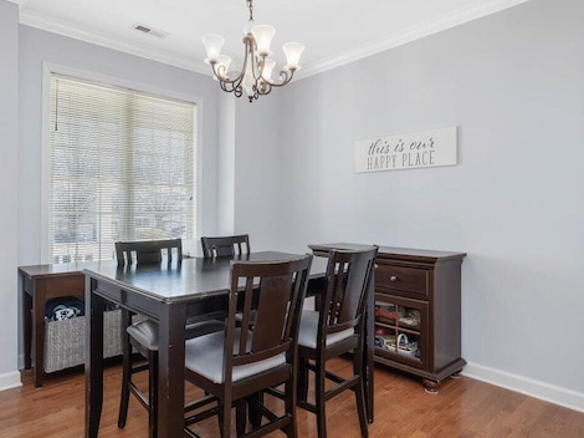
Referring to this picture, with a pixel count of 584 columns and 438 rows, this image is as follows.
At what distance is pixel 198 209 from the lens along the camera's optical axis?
158 inches

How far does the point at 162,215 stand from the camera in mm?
3752

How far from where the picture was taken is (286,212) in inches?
174

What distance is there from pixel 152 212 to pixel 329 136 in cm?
184

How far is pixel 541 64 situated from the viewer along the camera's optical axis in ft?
9.14

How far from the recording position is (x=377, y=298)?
3109 mm

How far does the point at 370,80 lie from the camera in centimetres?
365

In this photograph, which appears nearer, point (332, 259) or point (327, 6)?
point (332, 259)

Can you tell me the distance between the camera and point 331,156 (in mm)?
3970

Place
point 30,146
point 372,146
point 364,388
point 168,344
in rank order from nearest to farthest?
point 168,344
point 364,388
point 30,146
point 372,146

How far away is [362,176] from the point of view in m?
3.73

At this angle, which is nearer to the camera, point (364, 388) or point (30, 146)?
point (364, 388)

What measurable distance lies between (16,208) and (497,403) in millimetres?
3385

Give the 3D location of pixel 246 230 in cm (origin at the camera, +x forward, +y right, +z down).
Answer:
(414, -47, 12)

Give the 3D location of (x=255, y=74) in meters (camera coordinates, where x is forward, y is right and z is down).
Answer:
(2.40, -0.22, -0.86)

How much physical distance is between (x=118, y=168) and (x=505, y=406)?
3334 mm

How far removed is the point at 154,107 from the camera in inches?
145

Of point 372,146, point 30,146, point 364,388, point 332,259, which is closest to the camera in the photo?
point 332,259

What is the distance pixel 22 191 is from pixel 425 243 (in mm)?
3109

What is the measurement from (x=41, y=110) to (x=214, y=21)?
4.88 feet

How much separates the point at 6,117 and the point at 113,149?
940 mm

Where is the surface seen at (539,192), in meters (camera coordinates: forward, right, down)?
(2.79, 1.58, -0.18)

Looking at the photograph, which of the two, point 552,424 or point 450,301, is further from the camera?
point 450,301
